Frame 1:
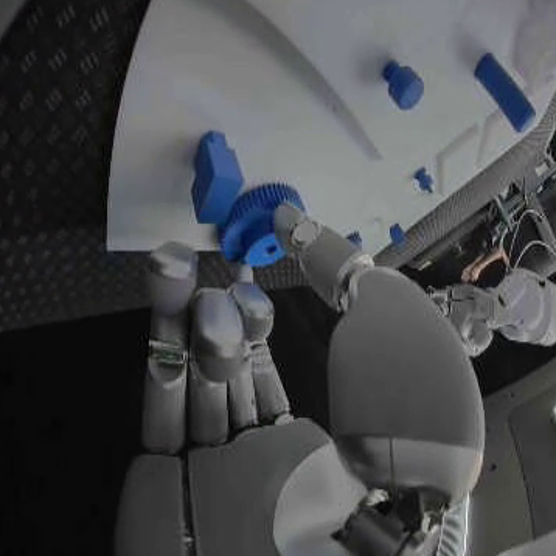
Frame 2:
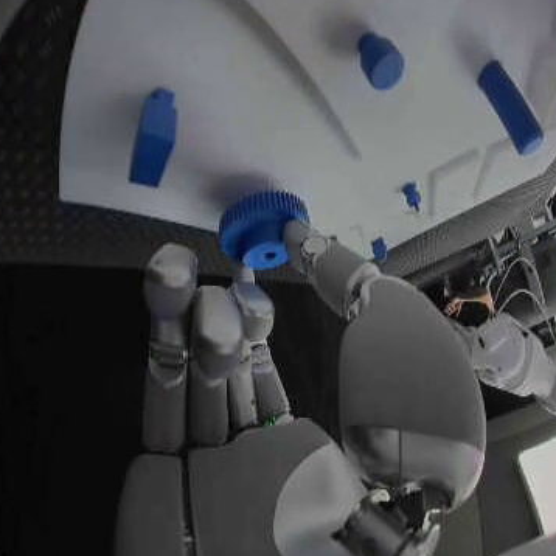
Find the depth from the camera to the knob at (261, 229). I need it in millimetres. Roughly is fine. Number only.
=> 125
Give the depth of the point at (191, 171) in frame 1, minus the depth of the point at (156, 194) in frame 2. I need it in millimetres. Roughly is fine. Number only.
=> -22
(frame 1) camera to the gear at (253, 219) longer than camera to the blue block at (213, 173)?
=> yes
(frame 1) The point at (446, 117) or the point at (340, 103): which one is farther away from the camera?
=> point at (446, 117)
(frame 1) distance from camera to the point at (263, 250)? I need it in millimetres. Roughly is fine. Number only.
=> 136
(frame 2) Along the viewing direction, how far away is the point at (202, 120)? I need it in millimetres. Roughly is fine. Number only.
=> 83
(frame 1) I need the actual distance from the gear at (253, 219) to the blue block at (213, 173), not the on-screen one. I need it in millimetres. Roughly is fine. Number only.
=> 54
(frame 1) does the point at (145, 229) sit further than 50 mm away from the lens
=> yes
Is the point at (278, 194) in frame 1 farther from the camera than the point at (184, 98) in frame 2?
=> yes
